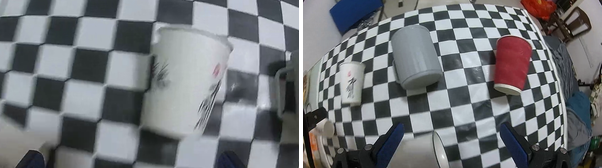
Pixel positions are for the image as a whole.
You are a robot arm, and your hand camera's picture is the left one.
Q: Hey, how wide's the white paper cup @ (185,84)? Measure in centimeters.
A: Somewhere near 6.2 centimeters.
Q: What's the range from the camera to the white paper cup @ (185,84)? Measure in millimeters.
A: That's 167 millimeters.
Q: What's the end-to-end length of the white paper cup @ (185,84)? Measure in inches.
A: That's around 3.7 inches.
